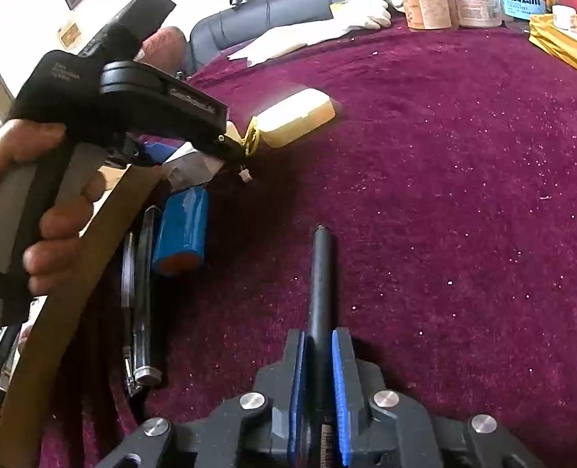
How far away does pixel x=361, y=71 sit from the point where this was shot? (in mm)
316 millimetres, roughly.
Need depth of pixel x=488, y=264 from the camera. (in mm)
Its depth is about 121 millimetres.
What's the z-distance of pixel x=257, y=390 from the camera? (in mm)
Estimated at 84 millimetres.
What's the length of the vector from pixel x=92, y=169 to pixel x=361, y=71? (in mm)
Roughly 291 millimetres.
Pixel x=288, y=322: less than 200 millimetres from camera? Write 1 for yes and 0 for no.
1
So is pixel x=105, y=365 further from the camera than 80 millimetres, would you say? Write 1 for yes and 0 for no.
1
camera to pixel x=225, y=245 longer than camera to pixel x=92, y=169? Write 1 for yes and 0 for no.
1
